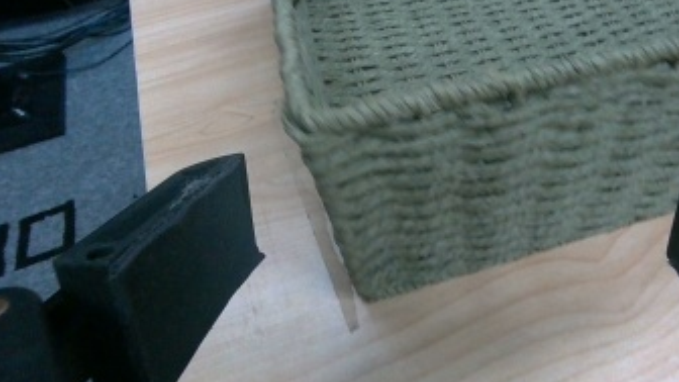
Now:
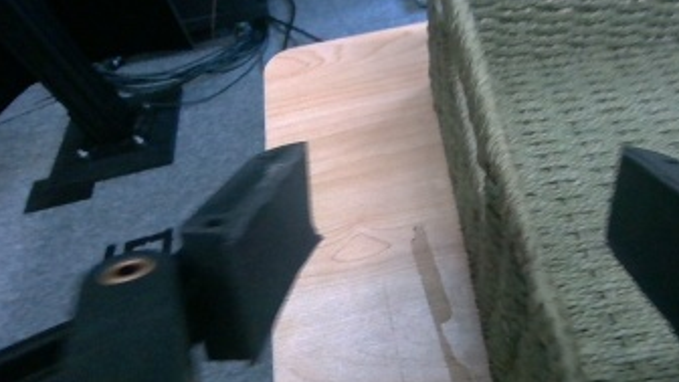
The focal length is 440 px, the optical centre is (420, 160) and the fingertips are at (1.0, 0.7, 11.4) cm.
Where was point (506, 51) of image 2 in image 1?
out of view
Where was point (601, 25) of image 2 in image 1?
out of view
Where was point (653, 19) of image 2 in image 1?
out of view
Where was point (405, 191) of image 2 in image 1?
[267, 75]
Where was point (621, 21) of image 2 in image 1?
out of view
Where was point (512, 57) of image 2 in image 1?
out of view
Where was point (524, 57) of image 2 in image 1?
out of view
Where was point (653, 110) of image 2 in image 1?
out of view
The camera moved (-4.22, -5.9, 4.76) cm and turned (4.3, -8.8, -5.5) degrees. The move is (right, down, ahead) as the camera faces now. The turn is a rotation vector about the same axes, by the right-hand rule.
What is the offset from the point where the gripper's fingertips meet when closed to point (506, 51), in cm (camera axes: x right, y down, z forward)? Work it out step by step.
Match in image 1: out of view, so can't triangulate
Depth by eye ≈ 30.8 cm
Right of the camera = (x - centre x) × depth / focal length = (506 - 420) × 30.8 / 440 = 6.0 cm
Down from the camera = (y - centre y) × depth / focal length = (51 - 160) × 30.8 / 440 = -7.6 cm
From the fingertips = (right, down, depth) - fingertips = (6.0, -7.6, 30.8) - (1.0, 0.7, 11.4) = (5.0, -8.3, 19.4) cm
Between the fingers? no
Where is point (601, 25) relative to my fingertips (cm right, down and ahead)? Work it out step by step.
Match in image 1: out of view, so can't triangulate
Depth by eye ≈ 30.2 cm
Right of the camera = (x - centre x) × depth / focal length = (601 - 420) × 30.2 / 440 = 12.4 cm
Down from the camera = (y - centre y) × depth / focal length = (25 - 160) × 30.2 / 440 = -9.3 cm
From the fingertips = (right, down, depth) - fingertips = (12.4, -9.3, 30.2) - (1.0, 0.7, 11.4) = (11.4, -10.0, 18.8) cm
Between the fingers? no
